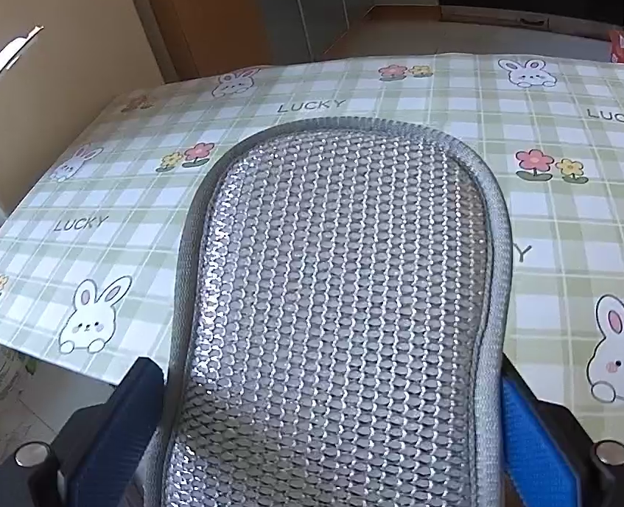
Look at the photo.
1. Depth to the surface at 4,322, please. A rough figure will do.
~438 mm
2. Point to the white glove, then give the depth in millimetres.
No white glove visible
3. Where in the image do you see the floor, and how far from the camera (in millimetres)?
46,399, 947 mm
